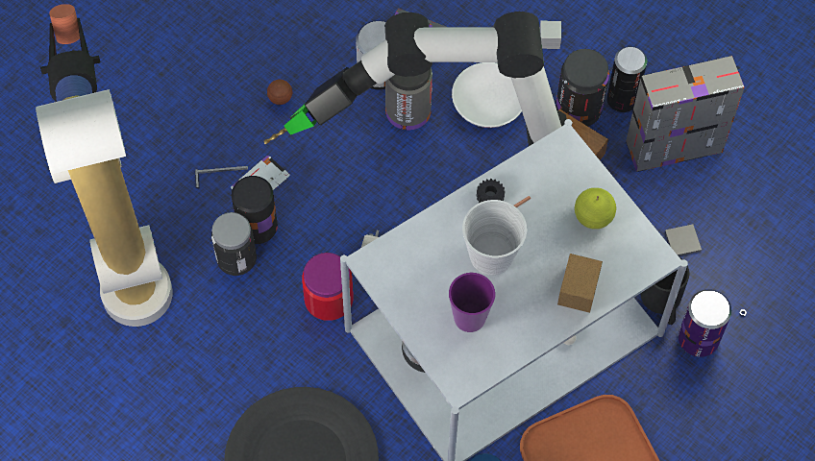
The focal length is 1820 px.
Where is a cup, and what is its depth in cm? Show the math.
Position in the image: (493, 235)
Opposite edges: (486, 200), (506, 269)
Size in the image = sqrt((506 - 486)^2 + (269 - 200)^2) = 72 px
True size: about 10.3 cm
Distance from the camera = focal length * true size / size in the image = 1820 * 10.3 / 72 = 260.4 cm
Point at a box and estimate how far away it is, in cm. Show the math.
Position in the image: (683, 113)
Opposite edges: (629, 126), (739, 101)
Size in the image = sqrt((739 - 629)^2 + (126 - 101)^2) = 113 px
True size: about 18.6 cm
Distance from the camera = focal length * true size / size in the image = 1820 * 18.6 / 113 = 299.6 cm
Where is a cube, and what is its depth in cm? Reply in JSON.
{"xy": [551, 35], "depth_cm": 310.3}
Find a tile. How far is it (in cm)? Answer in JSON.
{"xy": [683, 240], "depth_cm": 296.4}
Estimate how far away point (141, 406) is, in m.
2.843
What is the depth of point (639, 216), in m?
2.693
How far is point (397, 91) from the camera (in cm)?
295.0
